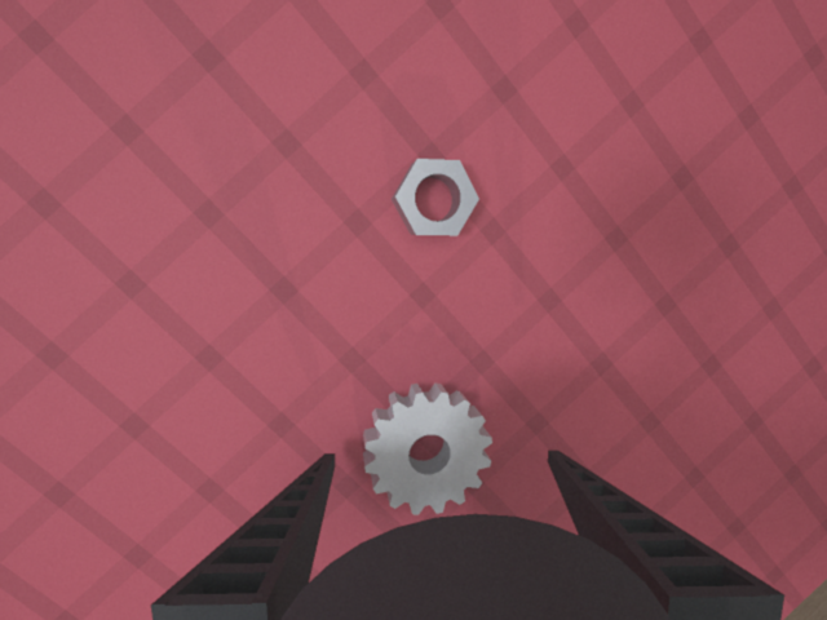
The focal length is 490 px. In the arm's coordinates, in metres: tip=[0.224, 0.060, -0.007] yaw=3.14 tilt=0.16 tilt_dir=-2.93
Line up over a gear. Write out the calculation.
Gear: at (436, 470)
Where the gripper would land: (431, 435)
Gap right in the picture ≈ -0.001 m
Gap up in the picture ≈ -0.010 m
Picture right, in the arm's axes = (cos(yaw), sin(yaw)) = (cos(3.14), sin(3.14)) = (-1.000, 0.002)
Picture up, in the arm's axes = (-sin(yaw), cos(yaw)) = (-0.002, -1.000)
Move = gap right × picture right + gap up × picture up = -0.001 × (-1.000, 0.002) + (-0.010) × (-0.002, -1.000) = (0.001, 0.010) m
Goal = tip + move = (0.224, 0.060) + (0.001, 0.010) = (0.225, 0.070) m
Length of the move = √(0.001² + 0.010²) = 0.010 m
Already lined up (within 0.02 m)? 0.010 < 0.02, so yes
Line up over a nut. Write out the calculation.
Nut: at (456, 190)
Where the gripper would land: (431, 435)
Gap right in the picture ≈ 0.008 m
Gap up in the picture ≈ 0.096 m
Picture right, in the arm's axes = (cos(yaw), sin(yaw)) = (cos(3.14), sin(3.14)) = (-1.000, 0.002)
Picture up, in the arm's axes = (-sin(yaw), cos(yaw)) = (-0.002, -1.000)
Move = gap right × picture right + gap up × picture up = 0.008 × (-1.000, 0.002) + 0.096 × (-0.002, -1.000) = (-0.008, -0.096) m
Goal = tip + move = (0.224, 0.060) + (-0.008, -0.096) = (0.216, -0.036) m
Length of the move = √((-0.008)² + (-0.096)²) = 0.096 m
Already lined up (within 0.02 m)? 0.096 ≥ 0.02, so no
